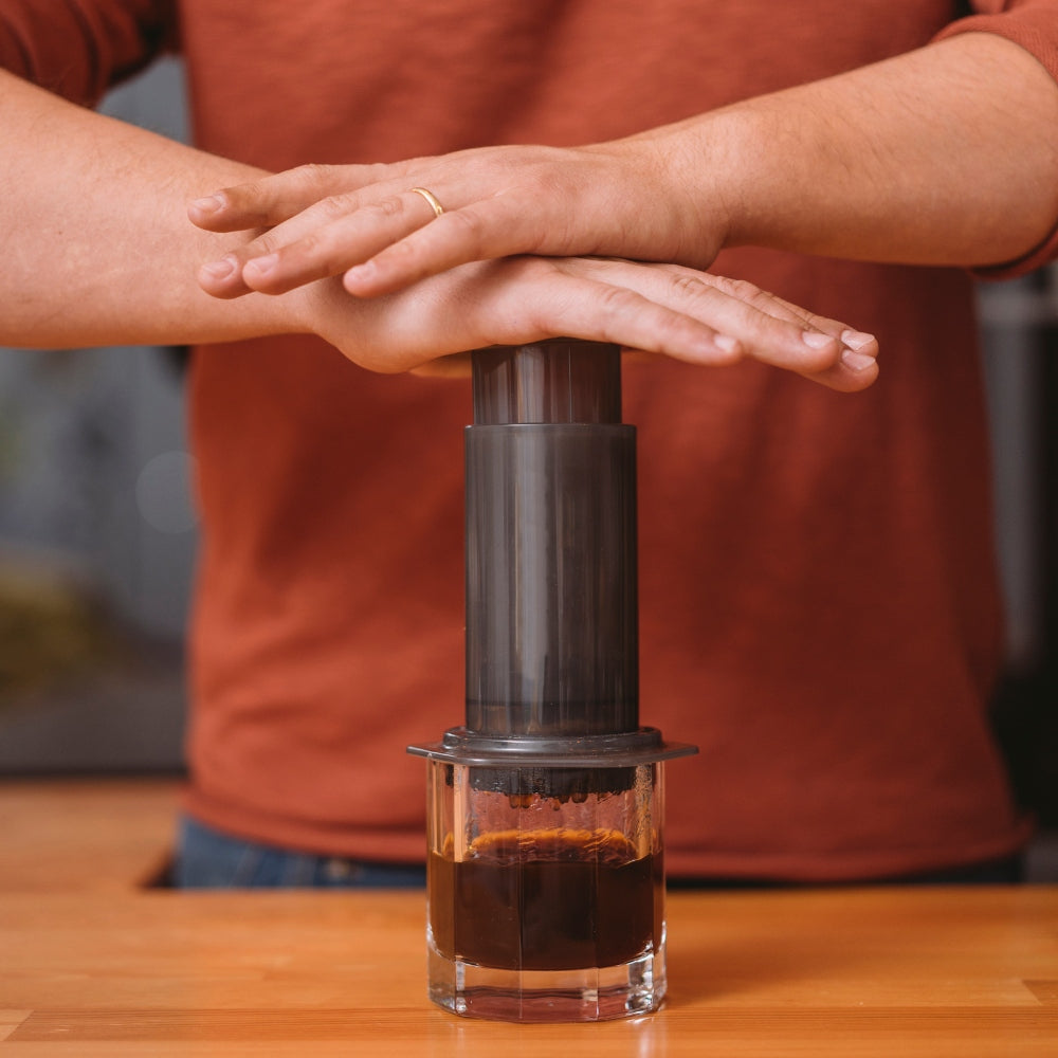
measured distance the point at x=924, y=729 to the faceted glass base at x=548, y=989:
374 millimetres.
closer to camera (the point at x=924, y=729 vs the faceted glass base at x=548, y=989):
The faceted glass base at x=548, y=989.
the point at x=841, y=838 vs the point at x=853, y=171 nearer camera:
The point at x=853, y=171.
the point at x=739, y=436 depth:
1069 millimetres.
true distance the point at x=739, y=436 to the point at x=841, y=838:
215 millimetres.
